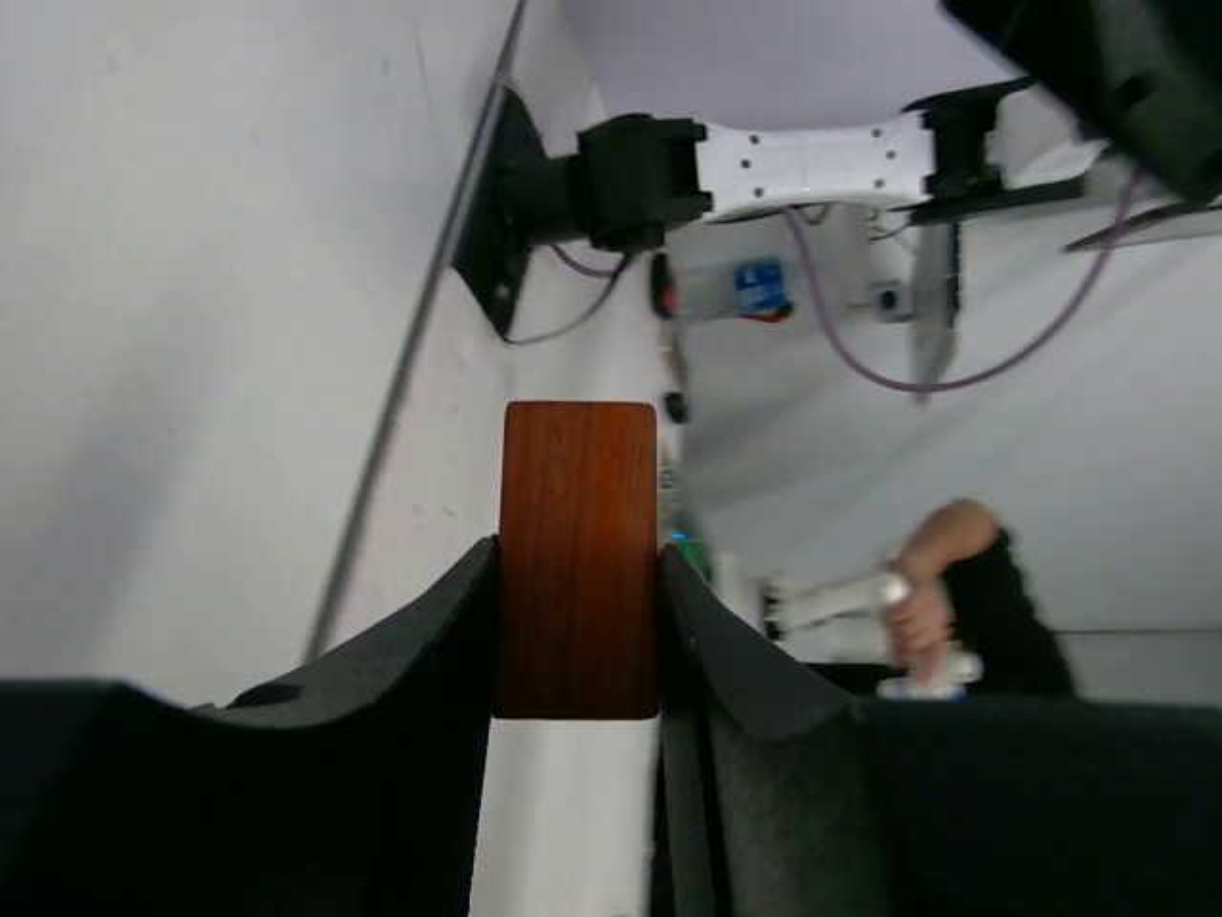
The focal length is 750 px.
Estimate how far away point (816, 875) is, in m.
0.047
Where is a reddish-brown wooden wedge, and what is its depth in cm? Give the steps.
Location: (579, 556)
Edge pixels: (576, 402), (576, 719)
Span in the image = 719 - 402 = 317 px
Physical span ~ 5.8 cm
Depth = focal length * physical span / span in the image = 750 * 5.8 / 317 = 13.7 cm
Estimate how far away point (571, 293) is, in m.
0.706
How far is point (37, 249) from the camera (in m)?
0.239
